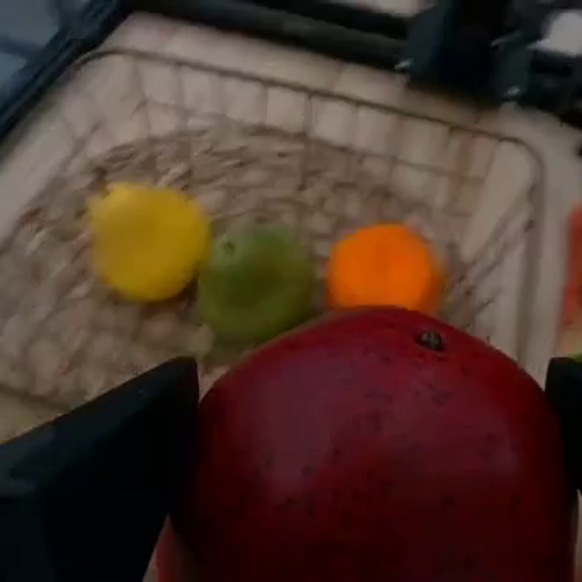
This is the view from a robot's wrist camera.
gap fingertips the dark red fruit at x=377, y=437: 3.2 centimeters.
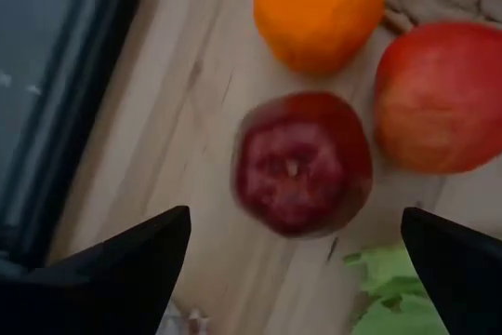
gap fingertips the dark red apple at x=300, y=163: 2.2 centimeters.
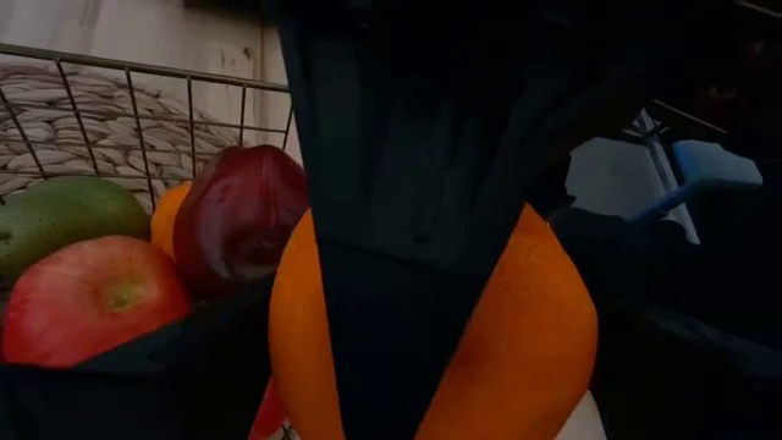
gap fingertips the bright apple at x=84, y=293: 16.0 centimeters.
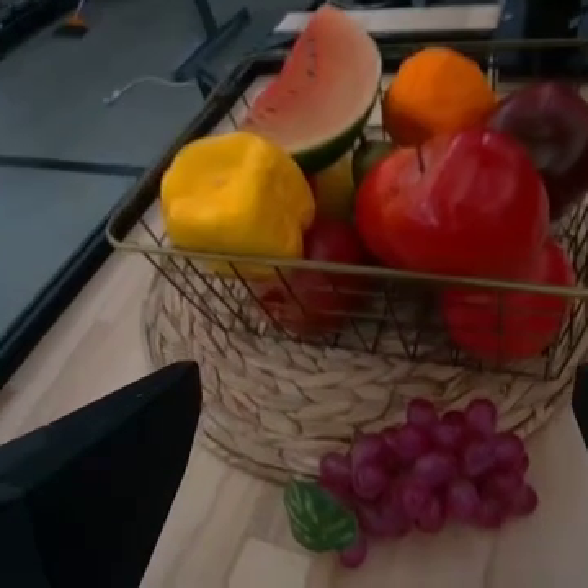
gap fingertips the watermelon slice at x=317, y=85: 28.4 centimeters.
